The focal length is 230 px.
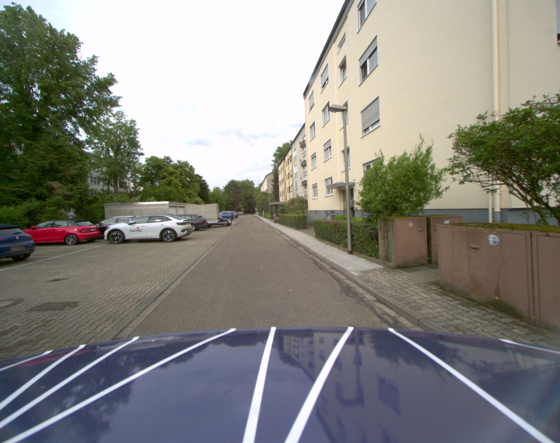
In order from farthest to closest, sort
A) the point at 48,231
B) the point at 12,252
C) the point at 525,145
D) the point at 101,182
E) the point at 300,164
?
the point at 101,182, the point at 300,164, the point at 48,231, the point at 12,252, the point at 525,145

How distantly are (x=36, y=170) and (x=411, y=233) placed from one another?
70.0 feet

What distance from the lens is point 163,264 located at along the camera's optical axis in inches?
303

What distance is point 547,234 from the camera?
10.2 feet

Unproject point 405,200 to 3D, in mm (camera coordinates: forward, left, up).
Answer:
(5741, -3101, 538)

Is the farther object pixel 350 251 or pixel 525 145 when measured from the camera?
pixel 350 251

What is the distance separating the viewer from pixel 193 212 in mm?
22813

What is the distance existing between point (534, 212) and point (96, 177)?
186 ft

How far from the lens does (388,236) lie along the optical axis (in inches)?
209

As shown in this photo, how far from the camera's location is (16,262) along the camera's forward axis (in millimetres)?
8405

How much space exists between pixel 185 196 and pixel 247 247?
127 ft

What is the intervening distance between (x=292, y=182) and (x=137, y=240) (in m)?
33.0

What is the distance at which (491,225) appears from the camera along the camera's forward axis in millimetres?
5730

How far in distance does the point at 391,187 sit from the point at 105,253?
11940 millimetres

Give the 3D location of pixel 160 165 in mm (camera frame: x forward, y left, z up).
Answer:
(45197, 24152, 11273)

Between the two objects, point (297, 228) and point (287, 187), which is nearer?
point (297, 228)

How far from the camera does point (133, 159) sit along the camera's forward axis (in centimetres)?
4115

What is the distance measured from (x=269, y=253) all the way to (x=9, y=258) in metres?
8.72

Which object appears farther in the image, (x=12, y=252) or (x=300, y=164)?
(x=300, y=164)

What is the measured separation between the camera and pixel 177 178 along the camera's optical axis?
44313mm

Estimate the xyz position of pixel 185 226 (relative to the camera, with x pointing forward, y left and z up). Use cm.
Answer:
(1293, 542, -30)

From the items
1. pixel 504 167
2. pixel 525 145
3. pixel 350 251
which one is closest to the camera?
pixel 525 145

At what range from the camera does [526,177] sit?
9.19 feet
